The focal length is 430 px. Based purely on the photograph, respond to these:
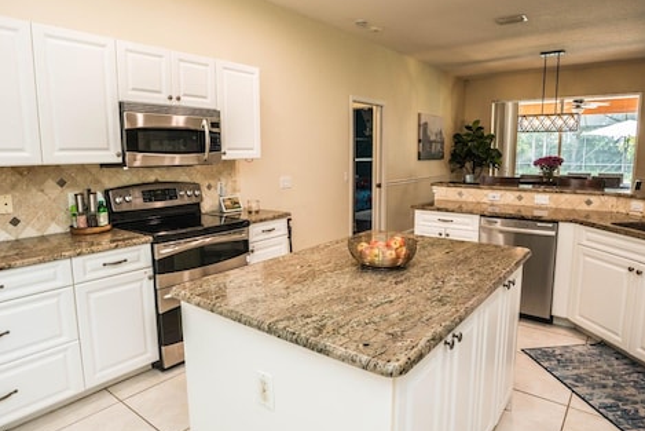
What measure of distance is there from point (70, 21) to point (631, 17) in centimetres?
516

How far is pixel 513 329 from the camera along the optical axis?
2.25 meters

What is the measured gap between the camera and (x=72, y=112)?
2.46 m

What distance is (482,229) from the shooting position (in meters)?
3.69

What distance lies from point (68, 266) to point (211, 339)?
1236 mm

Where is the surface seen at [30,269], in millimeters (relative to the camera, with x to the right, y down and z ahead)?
(-1469, 270, 2132)

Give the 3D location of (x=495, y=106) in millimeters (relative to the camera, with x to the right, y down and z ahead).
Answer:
(3249, -2037, 7990)

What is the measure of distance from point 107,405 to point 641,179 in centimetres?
794

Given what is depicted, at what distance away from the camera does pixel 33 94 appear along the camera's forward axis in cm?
230

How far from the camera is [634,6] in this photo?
13.3ft

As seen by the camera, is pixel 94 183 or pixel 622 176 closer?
pixel 94 183

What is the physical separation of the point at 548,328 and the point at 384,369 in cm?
303

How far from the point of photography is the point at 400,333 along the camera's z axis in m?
1.23

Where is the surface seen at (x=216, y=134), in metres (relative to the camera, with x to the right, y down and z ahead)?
(-0.79, -0.60, 3.15)

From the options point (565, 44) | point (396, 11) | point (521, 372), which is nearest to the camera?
point (521, 372)

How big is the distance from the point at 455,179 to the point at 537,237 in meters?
4.79

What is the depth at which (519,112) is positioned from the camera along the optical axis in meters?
8.27

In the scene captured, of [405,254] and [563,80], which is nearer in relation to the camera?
[405,254]

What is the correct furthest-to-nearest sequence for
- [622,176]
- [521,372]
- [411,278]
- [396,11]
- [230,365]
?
[622,176] > [396,11] > [521,372] > [411,278] > [230,365]

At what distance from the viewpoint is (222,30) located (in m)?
3.59

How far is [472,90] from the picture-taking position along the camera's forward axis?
8.16 metres

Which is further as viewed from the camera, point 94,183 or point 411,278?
point 94,183

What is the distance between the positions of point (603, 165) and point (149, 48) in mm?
7968
